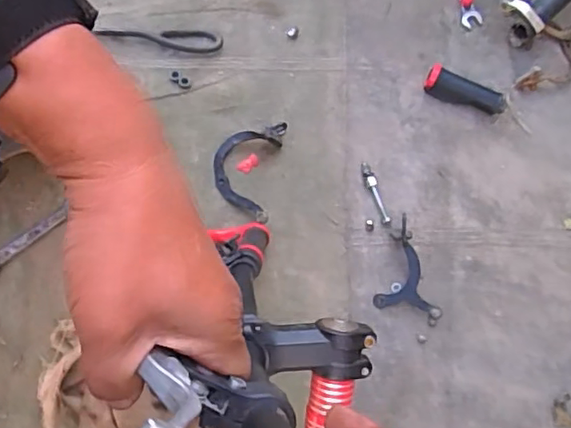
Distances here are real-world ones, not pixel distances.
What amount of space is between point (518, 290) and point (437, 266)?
102 mm

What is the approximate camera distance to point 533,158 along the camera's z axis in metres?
0.73

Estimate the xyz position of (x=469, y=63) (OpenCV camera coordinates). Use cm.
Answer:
(24.2, -19.8, 76.3)

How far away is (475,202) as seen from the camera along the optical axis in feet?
2.37

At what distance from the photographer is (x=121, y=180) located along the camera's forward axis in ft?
0.79

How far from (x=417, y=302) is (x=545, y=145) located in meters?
0.26

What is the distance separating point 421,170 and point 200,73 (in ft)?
1.02

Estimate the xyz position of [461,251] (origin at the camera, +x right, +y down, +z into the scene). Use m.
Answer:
(0.214, 0.045, 0.708)

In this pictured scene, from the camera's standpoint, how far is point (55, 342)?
2.161ft

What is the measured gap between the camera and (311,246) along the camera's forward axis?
712 millimetres

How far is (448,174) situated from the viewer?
28.76 inches

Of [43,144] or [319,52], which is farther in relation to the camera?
[319,52]

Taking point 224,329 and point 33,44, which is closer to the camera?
point 33,44

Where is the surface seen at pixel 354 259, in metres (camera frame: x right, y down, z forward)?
(0.084, 0.055, 0.710)

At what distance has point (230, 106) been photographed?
29.47 inches

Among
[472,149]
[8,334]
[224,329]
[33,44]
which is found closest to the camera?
[33,44]

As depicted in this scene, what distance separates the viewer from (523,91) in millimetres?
746

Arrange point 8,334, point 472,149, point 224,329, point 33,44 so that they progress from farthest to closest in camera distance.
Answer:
point 472,149 > point 8,334 > point 224,329 > point 33,44

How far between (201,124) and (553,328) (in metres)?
0.49

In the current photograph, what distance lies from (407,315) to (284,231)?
178 millimetres

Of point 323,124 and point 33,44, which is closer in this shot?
point 33,44

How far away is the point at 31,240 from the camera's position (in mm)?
697

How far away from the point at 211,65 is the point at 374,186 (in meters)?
0.26
